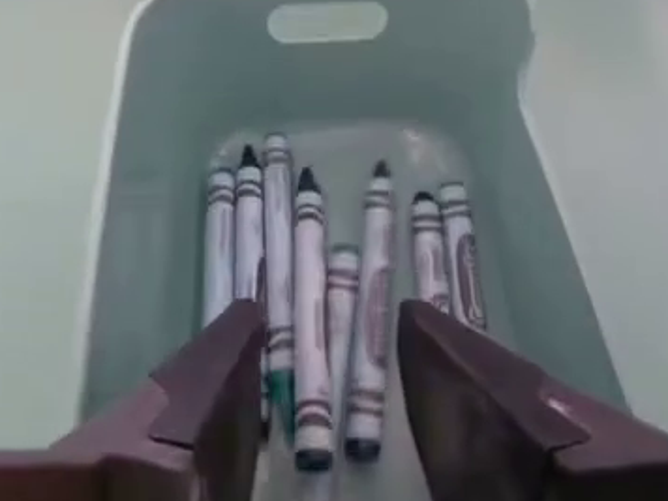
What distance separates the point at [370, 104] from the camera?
Approximately 20.1cm.
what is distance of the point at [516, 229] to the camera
The point at [516, 229] sits about 17.9cm away.
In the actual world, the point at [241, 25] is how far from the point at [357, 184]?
It's about 6.1cm.
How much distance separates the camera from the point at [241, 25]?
17.3cm from the camera.
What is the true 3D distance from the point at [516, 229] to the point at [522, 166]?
About 1.8cm.
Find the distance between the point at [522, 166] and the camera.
Approximately 17.3cm.
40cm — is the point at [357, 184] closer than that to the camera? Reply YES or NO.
YES
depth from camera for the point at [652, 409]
The camera is 16.8cm from the point at [652, 409].
